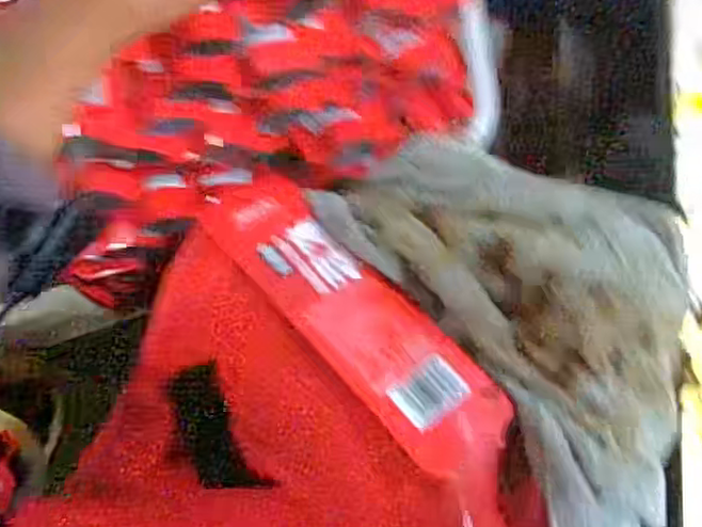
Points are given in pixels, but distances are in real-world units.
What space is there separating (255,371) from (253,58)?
0.807 feet

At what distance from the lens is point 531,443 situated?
0.44m

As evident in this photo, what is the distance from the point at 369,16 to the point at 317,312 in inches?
10.02

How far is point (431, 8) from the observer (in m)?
0.59

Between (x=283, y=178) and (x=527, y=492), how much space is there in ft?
0.95

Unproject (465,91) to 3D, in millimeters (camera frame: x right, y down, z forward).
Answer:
(103, -155, 623)

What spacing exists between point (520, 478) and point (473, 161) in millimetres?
235

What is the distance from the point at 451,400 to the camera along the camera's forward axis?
0.45 metres

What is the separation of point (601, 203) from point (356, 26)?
238 mm

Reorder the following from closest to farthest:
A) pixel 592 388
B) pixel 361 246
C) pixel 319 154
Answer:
pixel 592 388 → pixel 361 246 → pixel 319 154

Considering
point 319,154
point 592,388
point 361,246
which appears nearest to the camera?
point 592,388

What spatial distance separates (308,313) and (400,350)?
0.218 ft

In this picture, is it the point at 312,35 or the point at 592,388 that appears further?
the point at 312,35

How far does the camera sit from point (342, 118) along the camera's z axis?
1.861 feet

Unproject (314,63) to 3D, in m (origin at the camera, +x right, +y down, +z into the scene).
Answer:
(-0.029, -0.157, 0.544)

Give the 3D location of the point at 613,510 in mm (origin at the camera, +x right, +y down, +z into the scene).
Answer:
(169, 158, 443)

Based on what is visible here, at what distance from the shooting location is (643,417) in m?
0.46

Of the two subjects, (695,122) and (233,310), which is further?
(695,122)

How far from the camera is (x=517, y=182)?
0.51m

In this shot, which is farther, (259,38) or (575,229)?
(259,38)

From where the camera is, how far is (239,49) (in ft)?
1.73

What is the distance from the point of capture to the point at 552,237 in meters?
0.48

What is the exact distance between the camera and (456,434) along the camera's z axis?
1.430 ft
